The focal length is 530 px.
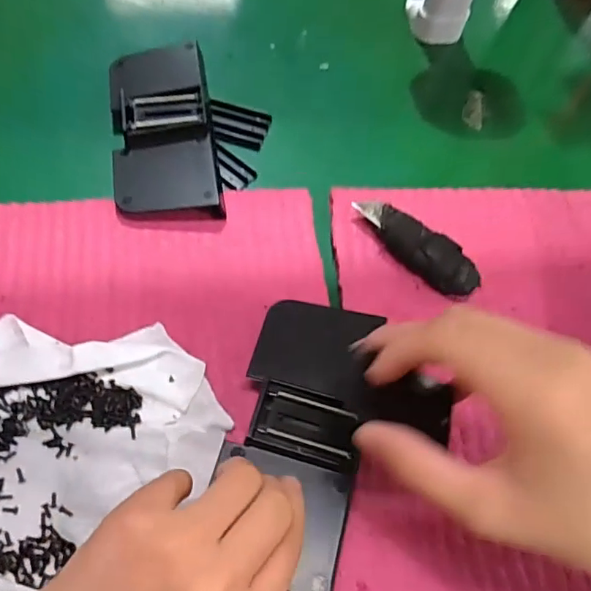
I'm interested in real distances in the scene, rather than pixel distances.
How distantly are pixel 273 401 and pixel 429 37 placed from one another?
37.7 centimetres

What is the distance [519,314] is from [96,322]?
0.27 metres

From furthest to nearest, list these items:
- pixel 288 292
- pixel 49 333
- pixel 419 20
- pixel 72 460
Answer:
pixel 419 20 > pixel 288 292 > pixel 49 333 > pixel 72 460

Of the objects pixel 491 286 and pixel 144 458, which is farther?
pixel 491 286

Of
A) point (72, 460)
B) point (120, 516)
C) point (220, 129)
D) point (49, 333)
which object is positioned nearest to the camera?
point (120, 516)

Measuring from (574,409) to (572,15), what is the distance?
20.94 inches

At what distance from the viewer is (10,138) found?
604mm

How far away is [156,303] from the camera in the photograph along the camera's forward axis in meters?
0.34

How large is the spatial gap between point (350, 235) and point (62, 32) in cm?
43.2

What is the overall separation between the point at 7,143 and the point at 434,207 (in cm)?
48.7

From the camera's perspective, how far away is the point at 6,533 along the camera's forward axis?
9.90 inches

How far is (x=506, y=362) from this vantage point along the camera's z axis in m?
0.20

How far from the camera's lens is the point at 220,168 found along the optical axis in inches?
15.81

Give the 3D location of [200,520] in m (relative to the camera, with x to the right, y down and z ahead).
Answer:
(-0.037, 0.087, 0.196)

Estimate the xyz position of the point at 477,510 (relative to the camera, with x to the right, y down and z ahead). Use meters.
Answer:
(0.069, 0.082, 0.203)

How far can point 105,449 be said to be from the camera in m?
0.28

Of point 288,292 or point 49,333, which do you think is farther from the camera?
point 288,292

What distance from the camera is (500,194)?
42.0 cm

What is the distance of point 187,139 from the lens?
388 millimetres

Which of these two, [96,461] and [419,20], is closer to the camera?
[96,461]

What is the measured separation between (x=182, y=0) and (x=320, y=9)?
0.12 meters

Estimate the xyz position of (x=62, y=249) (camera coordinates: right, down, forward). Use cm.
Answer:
(-15.6, -3.1, 34.7)

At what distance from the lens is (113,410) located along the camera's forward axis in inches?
11.45
